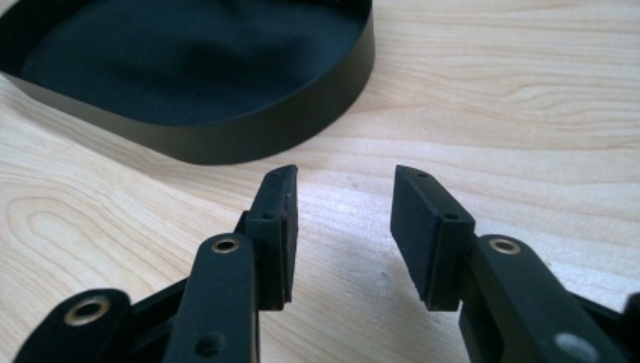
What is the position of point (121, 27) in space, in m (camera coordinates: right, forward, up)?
(-0.160, 0.263, 0.124)

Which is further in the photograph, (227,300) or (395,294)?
(395,294)

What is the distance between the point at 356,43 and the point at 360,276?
0.330 feet

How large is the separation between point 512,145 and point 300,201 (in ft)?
0.308

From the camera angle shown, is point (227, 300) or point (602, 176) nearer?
point (227, 300)

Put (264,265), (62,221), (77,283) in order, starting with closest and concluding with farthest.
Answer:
(264,265) → (77,283) → (62,221)

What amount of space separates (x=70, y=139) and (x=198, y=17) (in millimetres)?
126

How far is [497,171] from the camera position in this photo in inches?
5.31

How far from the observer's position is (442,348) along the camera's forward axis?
105 mm

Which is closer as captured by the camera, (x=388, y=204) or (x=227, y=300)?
(x=227, y=300)

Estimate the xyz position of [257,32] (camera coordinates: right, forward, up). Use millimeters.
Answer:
(-42, 221, 100)

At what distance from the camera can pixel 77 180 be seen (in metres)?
0.179

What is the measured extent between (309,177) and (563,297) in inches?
4.29

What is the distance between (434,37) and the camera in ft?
0.615

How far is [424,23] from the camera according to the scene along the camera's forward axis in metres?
0.196

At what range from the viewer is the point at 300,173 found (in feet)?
0.502

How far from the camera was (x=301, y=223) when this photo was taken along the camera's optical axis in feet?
0.455

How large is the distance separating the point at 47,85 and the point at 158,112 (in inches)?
4.48

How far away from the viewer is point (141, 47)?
0.788ft

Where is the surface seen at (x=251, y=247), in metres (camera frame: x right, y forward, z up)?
(-0.014, 0.070, -0.014)

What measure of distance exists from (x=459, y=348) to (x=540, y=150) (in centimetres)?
8.8

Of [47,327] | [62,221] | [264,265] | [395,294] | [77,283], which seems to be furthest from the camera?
[62,221]

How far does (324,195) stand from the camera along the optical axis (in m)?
0.144
